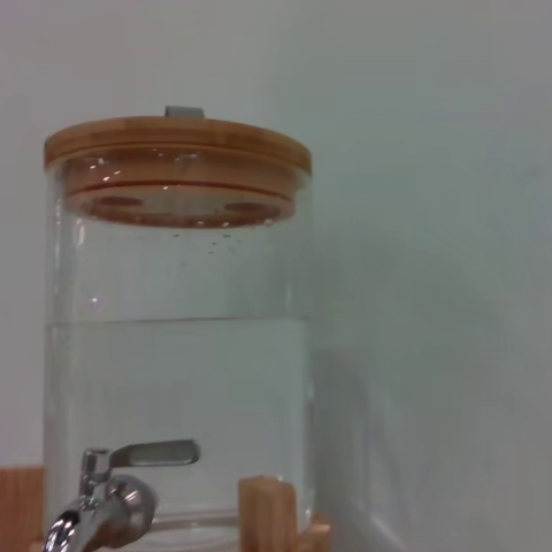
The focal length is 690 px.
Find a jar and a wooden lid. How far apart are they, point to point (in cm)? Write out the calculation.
Jar: pixel (181, 213), depth: about 35.7 cm
Wooden lid: pixel (122, 132), depth: about 34.9 cm
Offset across the image: about 4.7 cm
Depth offset = 35.7 - 34.9 = 0.8 cm
Total distance = sqrt(offset across the image^2 + depth offset^2) = sqrt(4.7^2 + 0.8^2) = 4.8 cm
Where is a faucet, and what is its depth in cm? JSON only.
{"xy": [112, 511], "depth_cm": 32.0}
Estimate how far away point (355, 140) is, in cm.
50.8
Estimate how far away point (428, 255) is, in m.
0.471
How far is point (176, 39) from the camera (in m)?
0.605
